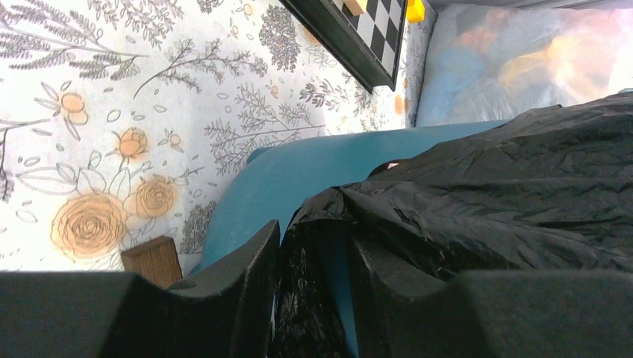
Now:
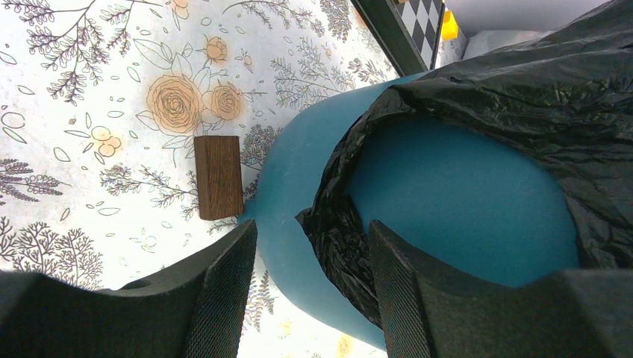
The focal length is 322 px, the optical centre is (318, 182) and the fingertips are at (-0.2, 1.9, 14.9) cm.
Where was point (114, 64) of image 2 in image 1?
out of view
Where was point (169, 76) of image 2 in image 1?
[76, 198]
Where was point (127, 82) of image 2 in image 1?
[19, 228]
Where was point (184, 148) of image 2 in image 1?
[111, 268]
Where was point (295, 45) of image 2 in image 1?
[232, 99]
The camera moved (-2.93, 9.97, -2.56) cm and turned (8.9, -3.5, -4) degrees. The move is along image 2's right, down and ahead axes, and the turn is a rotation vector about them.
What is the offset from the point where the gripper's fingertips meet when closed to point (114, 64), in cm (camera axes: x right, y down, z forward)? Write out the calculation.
Match in image 1: out of view, so can't triangulate
Depth by eye ≈ 18.7 cm
Right of the camera ≈ -12.0 cm
Down from the camera ≈ -7.0 cm
Offset = (right, down, depth) − fingertips = (-12.0, -7.0, 18.7) − (-0.2, 1.9, 14.9) = (-11.8, -8.9, 3.8) cm
If I closed now, would that point be between the fingertips? no
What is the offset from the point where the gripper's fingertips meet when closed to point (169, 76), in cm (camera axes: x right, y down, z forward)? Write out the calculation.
Match in image 1: (76, 198)
Lens distortion: small
Corrected for the turn = (76, 198) rotated by (-8.9, 3.5, 4) degrees = (100, 231)
Parallax in y = 231 − 76 = 155 px
Pixels from centre = 231 − 182 = 49 px
Depth = (focal length × move down − pixels from centre × move ahead) ÷ parallax = (322 × 9.97 − 49 × (-2.56)) ÷ 155 = (3210.34 − (-125.44)) ÷ 155 = 3335.78 ÷ 155 = 21.5 cm
Right of the camera = (x − centre x) × depth ÷ focal length = (169 − 318) × 21.5 ÷ 322 = -9.9 cm
Down from the camera = (y − centre y) × depth ÷ focal length = (76 − 182) × 21.5 ÷ 322 = -7.1 cm
Offset = (right, down, depth) − fingertips = (-9.9, -7.1, 21.5) − (-0.2, 1.9, 14.9) = (-9.7, -9.0, 6.6) cm
If I closed now, would that point be between the fingertips? no
